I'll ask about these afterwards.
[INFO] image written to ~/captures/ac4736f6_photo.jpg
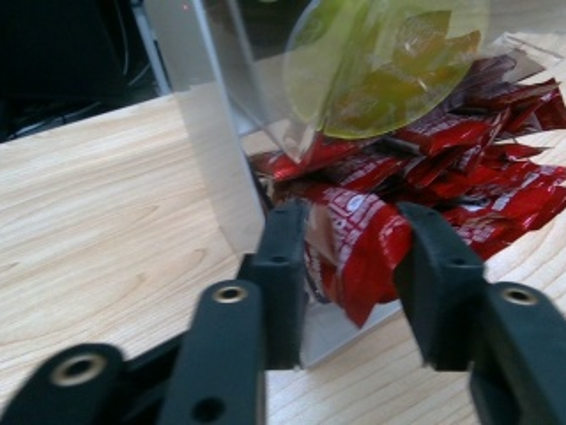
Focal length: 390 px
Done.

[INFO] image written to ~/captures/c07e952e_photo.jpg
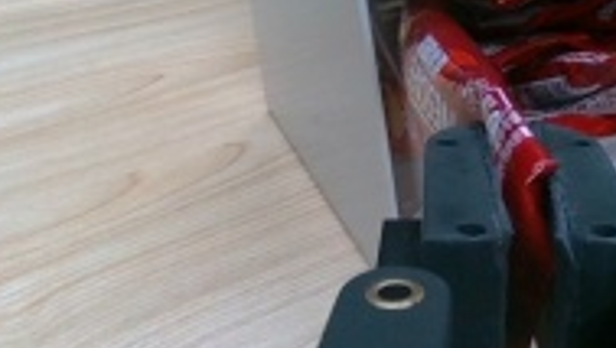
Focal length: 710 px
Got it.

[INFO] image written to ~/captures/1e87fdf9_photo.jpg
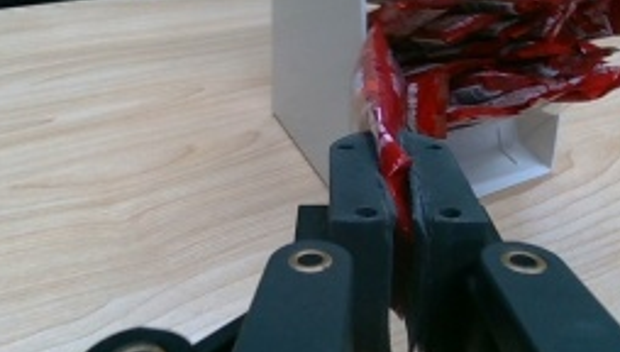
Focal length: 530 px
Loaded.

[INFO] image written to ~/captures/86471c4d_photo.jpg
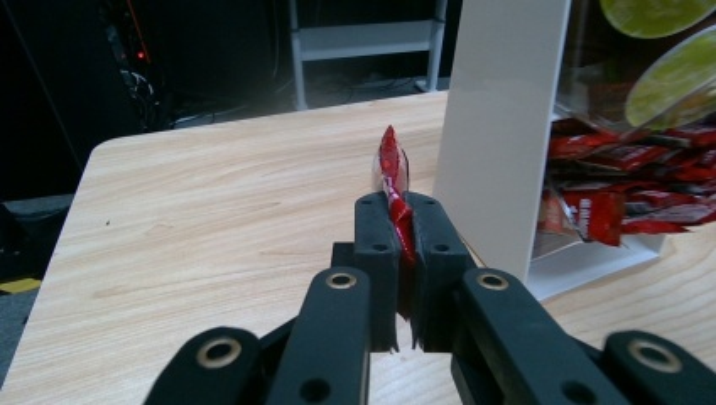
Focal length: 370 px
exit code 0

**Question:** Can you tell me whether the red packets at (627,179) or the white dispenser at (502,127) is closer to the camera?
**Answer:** the red packets

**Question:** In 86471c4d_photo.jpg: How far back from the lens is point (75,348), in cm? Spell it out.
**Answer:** twenty-three centimetres

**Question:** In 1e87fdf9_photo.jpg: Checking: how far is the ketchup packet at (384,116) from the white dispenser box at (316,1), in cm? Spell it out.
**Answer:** sixteen centimetres

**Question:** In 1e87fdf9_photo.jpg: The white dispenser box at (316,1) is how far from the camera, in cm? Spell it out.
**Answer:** twenty-six centimetres

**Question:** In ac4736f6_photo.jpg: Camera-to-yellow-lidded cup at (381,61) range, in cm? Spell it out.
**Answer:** nine centimetres

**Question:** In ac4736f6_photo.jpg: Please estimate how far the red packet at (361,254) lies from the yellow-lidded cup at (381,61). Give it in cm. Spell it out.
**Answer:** five centimetres

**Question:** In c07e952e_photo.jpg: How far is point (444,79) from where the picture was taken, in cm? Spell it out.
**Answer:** fourteen centimetres

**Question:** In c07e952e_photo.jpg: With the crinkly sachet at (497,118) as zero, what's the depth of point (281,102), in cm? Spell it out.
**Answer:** eighteen centimetres

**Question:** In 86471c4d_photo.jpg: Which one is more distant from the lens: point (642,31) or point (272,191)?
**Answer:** point (272,191)

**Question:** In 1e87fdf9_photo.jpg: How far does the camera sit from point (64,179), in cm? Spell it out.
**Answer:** thirty centimetres

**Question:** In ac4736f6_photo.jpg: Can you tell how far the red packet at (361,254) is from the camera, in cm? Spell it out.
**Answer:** nine centimetres

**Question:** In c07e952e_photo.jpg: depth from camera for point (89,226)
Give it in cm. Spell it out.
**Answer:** twenty-eight centimetres

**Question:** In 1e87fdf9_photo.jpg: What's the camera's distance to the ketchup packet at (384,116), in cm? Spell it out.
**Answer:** eleven centimetres

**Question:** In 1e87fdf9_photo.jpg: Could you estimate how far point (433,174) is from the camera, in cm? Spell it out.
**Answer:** nine centimetres

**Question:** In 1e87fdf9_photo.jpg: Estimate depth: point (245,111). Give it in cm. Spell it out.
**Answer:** thirty-six centimetres

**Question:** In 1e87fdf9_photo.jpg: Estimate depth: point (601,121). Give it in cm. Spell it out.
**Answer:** thirty-seven centimetres

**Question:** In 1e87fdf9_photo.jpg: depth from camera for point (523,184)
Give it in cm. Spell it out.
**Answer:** thirty-two centimetres

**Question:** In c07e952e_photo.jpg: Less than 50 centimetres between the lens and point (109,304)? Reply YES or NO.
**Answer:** YES

